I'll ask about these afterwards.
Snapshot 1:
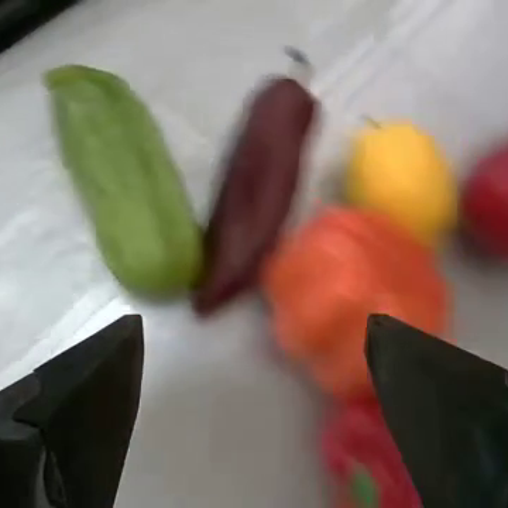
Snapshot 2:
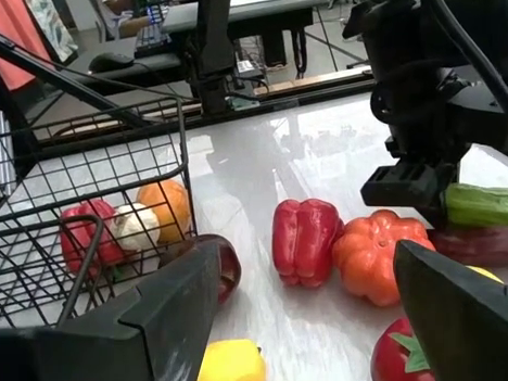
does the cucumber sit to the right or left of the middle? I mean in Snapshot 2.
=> right
